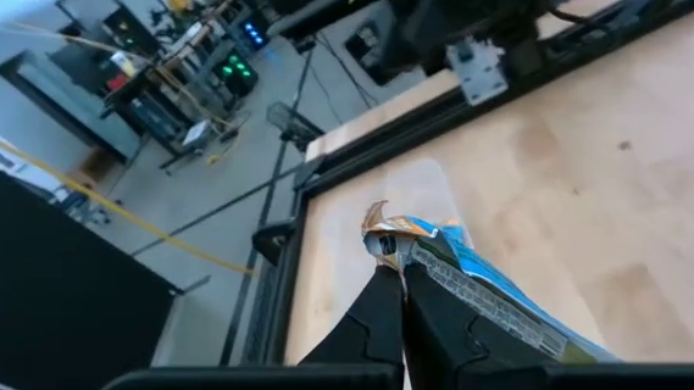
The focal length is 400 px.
The blue-white granola bar at <477, 290> appears at a camera distance of 0.116 metres.
The distance between the lens and point <384, 233> is 0.109 metres.
Point <4, 287> is at a depth of 1.668 metres.
From the viewpoint of this photo, point <555, 131> is 0.429 metres away.
